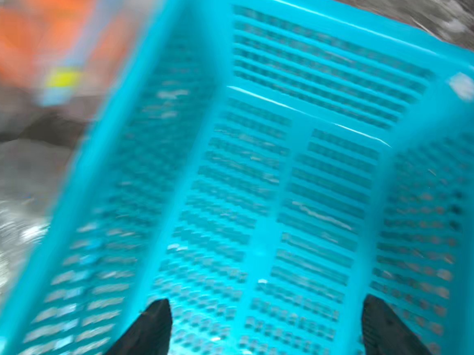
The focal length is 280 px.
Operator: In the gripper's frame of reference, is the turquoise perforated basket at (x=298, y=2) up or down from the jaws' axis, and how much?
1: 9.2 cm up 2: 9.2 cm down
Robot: 1
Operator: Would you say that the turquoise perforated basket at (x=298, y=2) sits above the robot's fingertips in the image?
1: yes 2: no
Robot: 1
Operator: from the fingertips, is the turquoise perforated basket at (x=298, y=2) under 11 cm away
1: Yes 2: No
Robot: 2
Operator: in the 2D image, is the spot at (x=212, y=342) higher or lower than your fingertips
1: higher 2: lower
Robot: 2
